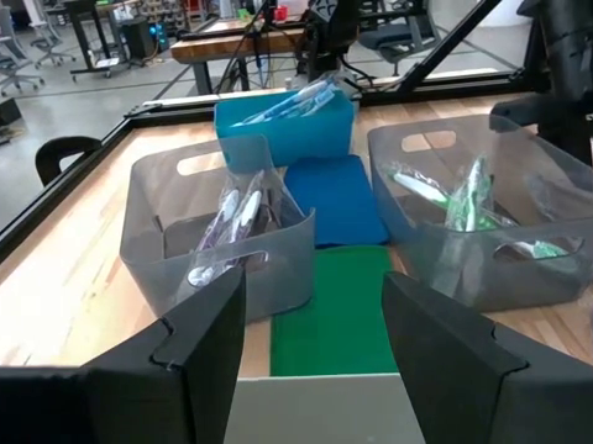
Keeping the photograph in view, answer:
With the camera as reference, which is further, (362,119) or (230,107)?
(362,119)

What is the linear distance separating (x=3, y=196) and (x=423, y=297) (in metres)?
3.206

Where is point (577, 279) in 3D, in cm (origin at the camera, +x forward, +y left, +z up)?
(29.5, -20.3, -4.2)

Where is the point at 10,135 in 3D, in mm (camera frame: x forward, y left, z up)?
(3663, 2708, 825)

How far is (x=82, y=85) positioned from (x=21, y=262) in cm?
543.1

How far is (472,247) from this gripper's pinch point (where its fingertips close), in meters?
0.201

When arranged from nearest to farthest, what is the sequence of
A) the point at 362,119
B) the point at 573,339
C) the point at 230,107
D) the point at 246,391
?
1. the point at 246,391
2. the point at 573,339
3. the point at 230,107
4. the point at 362,119

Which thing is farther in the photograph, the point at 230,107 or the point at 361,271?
the point at 230,107

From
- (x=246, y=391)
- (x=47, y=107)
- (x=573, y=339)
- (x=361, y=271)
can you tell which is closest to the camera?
(x=246, y=391)

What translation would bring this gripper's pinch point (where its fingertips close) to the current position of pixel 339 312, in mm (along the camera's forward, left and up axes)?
(205, -27, -51)

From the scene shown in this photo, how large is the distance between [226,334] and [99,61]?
6.326 metres

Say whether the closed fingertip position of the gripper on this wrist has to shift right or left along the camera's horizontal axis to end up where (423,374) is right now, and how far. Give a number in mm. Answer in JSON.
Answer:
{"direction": "right", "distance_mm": 20}

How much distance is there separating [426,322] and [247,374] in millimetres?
220

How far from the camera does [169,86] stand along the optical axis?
420.1 cm

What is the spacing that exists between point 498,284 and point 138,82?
5222 millimetres

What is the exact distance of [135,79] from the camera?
484.8 cm

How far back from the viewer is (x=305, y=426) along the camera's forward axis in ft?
0.580

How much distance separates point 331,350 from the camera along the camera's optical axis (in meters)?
0.285

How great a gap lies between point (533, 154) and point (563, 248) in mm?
119

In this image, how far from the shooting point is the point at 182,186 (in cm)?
44.3

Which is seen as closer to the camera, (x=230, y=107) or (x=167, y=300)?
(x=167, y=300)

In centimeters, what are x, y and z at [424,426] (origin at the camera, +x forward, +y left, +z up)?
(8.4, -2.7, -4.3)

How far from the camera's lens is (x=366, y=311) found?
312 mm

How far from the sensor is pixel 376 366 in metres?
0.270

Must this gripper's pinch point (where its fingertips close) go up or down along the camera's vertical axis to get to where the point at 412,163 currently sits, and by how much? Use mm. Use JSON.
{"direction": "up", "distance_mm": 82}

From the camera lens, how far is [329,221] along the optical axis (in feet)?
1.379

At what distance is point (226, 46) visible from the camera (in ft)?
5.486
